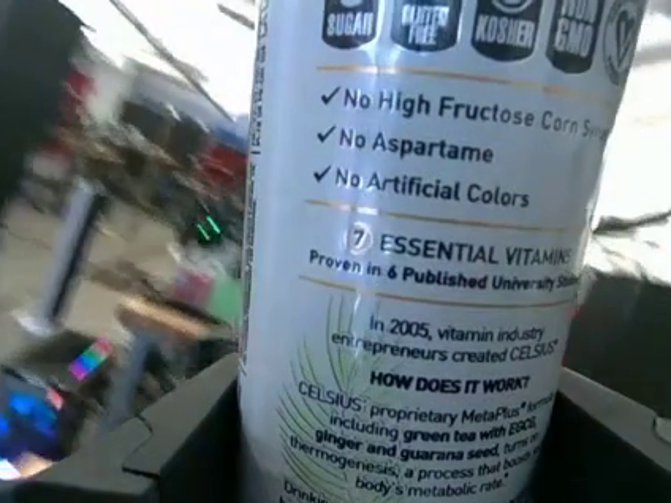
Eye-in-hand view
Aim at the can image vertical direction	up
